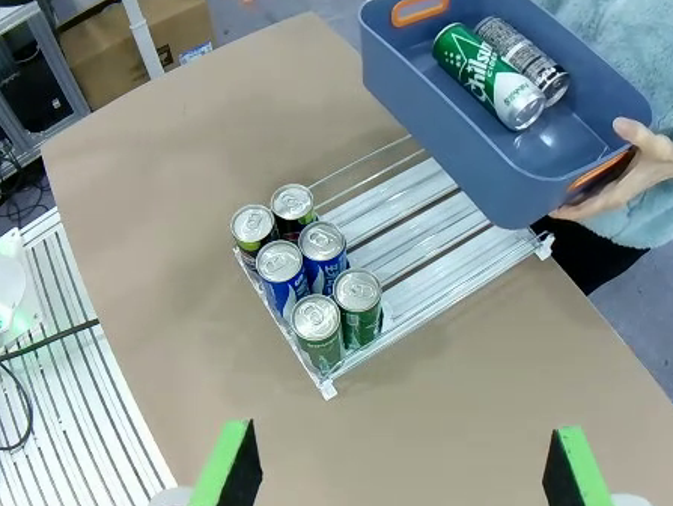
**Question:** Which of the point at column 500, row 335 or the point at column 27, row 399 is the shorter distance from the camera? Answer in JSON.
**Answer:** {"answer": "point at column 500, row 335"}

**Question:** Which of the point at column 24, row 238 or the point at column 139, row 470 is the shorter distance from the camera? Answer in JSON.
**Answer:** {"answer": "point at column 139, row 470"}

**Question:** What is the direct line distance between the point at column 300, row 60 and the point at column 24, row 238? In inches, please. Answer in JSON.
**Answer:** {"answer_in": 25.3}

**Question:** depth from camera for the point at column 94, row 188
In inches, please. Answer in JSON.
**Answer:** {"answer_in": 33.2}

**Question:** Say the depth of the point at column 300, row 60. In inches, please. Answer in JSON.
**Answer:** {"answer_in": 37.5}

**Question:** what depth is the point at column 300, row 158 at
In inches, please. Answer in JSON.
**Answer:** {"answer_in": 33.1}

